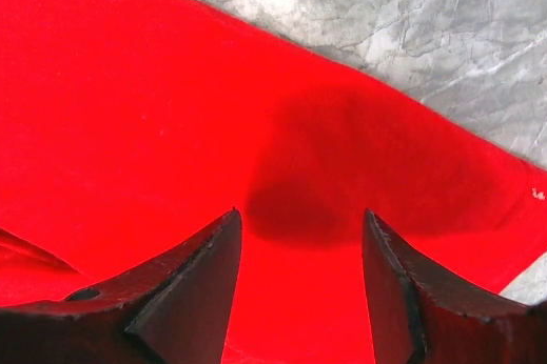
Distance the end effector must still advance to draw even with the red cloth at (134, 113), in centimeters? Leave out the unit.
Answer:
2.7
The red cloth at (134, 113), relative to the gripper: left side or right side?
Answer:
left
